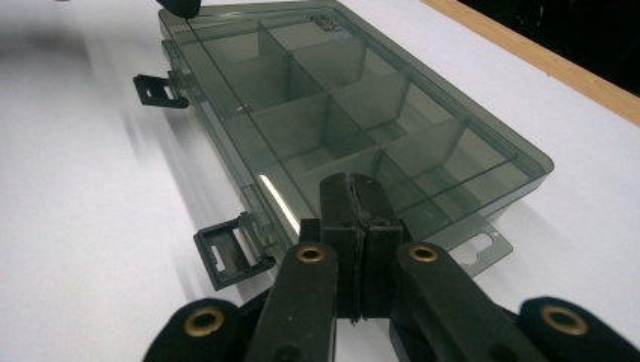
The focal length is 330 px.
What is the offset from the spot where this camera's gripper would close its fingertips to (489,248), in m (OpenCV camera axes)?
(0.061, 0.021, 0.022)

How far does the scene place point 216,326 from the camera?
0.054 m

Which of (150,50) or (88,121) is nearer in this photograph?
(88,121)

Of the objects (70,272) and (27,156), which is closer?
(70,272)

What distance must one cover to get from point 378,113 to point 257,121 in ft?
0.289

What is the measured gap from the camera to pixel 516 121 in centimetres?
25.3

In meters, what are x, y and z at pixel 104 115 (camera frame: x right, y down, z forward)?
(-0.143, -0.044, 0.218)

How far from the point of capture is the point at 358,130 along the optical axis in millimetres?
168

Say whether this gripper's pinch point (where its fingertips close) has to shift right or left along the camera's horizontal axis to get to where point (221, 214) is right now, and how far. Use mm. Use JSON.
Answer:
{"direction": "left", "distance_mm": 61}

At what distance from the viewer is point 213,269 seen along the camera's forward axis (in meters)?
0.124

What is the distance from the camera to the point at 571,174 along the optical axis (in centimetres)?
21.9

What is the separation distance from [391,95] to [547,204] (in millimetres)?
117

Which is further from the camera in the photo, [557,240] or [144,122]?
[144,122]

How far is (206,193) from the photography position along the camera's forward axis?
0.183 metres

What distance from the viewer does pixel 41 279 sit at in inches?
5.70

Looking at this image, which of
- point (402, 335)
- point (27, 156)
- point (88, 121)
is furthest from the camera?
point (88, 121)

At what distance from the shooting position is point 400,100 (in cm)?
22.0

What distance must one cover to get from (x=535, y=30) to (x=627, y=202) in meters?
1.707

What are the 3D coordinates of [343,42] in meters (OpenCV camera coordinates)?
(0.017, -0.096, 0.227)

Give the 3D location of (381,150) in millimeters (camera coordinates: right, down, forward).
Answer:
(29, -15, 157)

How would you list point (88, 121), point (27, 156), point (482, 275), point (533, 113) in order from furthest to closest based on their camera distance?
point (533, 113), point (88, 121), point (27, 156), point (482, 275)

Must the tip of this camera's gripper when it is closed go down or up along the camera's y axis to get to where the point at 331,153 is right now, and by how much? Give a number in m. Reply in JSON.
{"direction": "up", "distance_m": 0.024}

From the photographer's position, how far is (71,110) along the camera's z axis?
0.714 feet

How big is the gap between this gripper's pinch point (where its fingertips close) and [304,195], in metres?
0.021

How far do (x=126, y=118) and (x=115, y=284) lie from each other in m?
0.119

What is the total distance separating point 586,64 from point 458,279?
5.887ft

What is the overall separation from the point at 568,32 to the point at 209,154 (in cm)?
196.0
